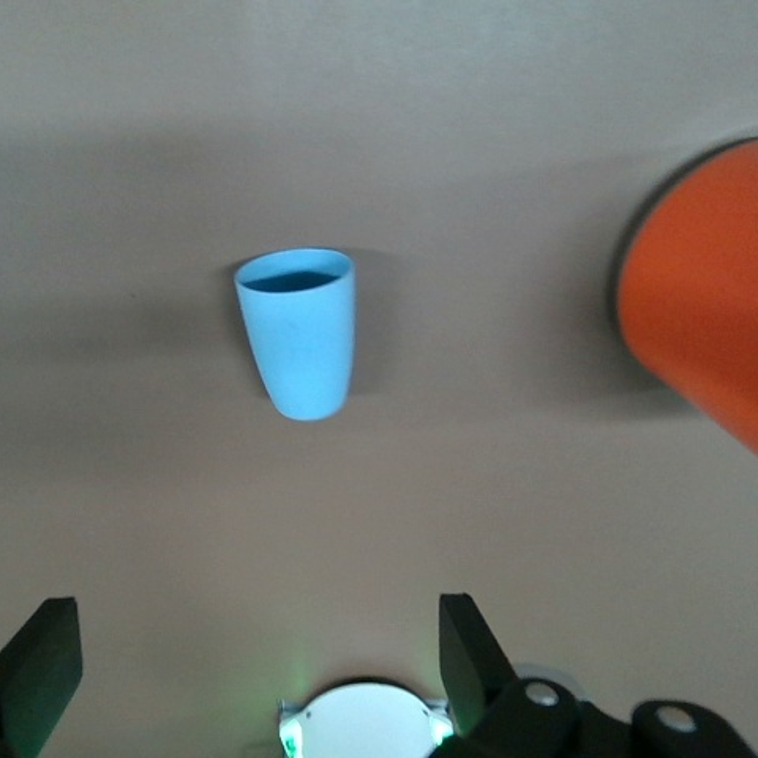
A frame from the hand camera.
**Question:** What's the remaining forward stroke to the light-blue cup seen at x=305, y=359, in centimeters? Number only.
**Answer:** 24.7

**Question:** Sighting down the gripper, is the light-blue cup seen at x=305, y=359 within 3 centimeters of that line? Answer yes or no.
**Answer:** no

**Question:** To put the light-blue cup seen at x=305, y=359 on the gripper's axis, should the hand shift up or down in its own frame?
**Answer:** up

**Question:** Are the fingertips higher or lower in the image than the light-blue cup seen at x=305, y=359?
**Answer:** lower

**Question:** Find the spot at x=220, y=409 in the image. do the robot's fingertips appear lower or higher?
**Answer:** lower

